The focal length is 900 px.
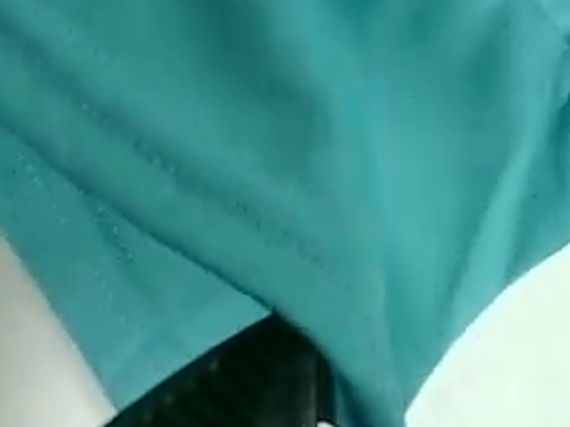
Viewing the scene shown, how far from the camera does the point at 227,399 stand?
111 mm

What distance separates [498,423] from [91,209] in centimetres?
9.4

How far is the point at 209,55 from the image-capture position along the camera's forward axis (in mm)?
164

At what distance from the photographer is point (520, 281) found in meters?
0.182

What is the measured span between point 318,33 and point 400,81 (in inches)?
0.72

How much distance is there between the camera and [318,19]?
6.46 inches

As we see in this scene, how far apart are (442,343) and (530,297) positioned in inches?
0.84

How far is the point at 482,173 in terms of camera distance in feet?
0.560

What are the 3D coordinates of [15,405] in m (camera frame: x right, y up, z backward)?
(-0.050, -0.036, -0.177)

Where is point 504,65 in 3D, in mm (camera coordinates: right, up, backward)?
(41, 28, -167)

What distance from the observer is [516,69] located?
0.167 meters

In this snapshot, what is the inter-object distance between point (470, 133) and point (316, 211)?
1.33 inches

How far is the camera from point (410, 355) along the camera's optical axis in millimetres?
175

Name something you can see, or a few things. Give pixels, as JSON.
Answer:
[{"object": "teal hem", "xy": [332, 321]}]

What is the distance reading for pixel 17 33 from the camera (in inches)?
6.23
